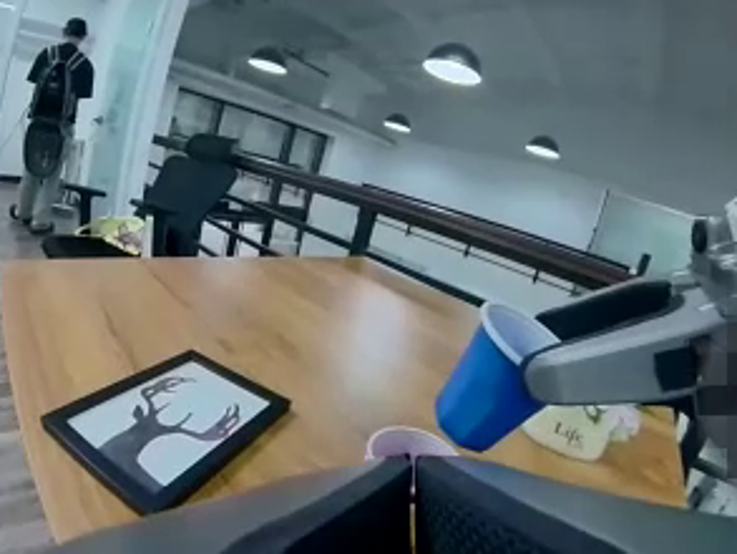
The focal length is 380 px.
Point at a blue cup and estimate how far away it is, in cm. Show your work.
Location: (486, 399)
Edge pixels: (459, 364), (539, 403)
Size in pixels = √((539 − 459)² + (403 − 364)²) = 89 px
Real size ≈ 4.8 cm
Distance from the camera = focal length × real size ÷ size in pixels = 380 × 4.8 ÷ 89 = 20.5 cm
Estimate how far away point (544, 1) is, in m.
3.155
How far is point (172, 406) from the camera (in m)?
0.344
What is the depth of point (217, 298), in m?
0.643
